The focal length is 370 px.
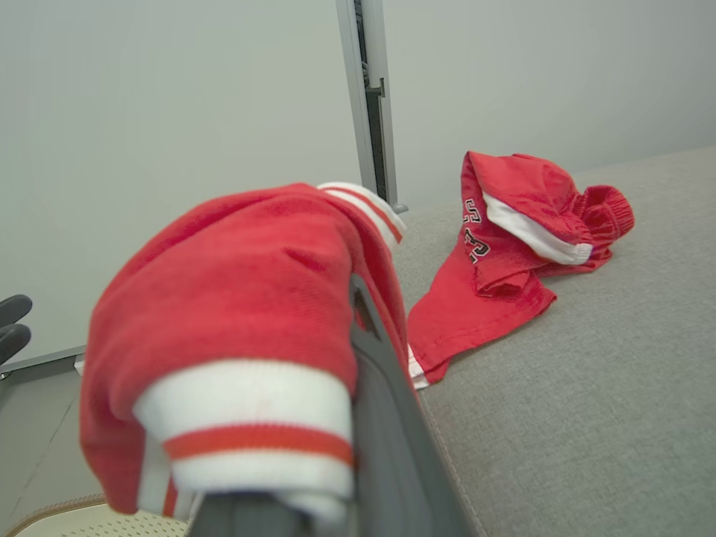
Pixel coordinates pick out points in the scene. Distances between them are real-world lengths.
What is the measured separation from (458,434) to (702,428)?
0.447 ft

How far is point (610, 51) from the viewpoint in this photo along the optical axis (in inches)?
28.61

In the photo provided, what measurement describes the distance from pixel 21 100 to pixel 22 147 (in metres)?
0.08

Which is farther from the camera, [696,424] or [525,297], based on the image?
[525,297]

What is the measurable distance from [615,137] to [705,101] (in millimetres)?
236

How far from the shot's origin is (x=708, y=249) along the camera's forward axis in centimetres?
32.5

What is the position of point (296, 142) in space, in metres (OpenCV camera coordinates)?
(-0.119, -0.242, 0.687)

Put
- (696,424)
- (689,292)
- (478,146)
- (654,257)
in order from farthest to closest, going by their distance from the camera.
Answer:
(478,146) → (654,257) → (689,292) → (696,424)

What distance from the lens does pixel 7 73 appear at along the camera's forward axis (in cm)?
51.6

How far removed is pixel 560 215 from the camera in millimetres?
303

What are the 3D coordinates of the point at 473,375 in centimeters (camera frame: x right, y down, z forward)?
(8.4, 7.8, 27.1)

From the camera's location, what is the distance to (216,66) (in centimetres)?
59.0

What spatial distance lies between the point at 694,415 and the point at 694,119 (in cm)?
98.3

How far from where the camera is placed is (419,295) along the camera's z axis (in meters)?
0.36

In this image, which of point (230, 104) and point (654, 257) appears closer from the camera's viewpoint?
point (654, 257)

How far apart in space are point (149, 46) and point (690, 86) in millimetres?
1108

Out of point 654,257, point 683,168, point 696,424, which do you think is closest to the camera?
point 696,424

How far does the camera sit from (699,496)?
18.3 centimetres

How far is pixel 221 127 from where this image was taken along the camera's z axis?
2.101ft

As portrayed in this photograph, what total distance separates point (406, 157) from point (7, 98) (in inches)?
27.94

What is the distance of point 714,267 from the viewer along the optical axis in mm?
305

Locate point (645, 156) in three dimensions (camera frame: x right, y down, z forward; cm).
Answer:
(68.7, -26.9, 88.3)
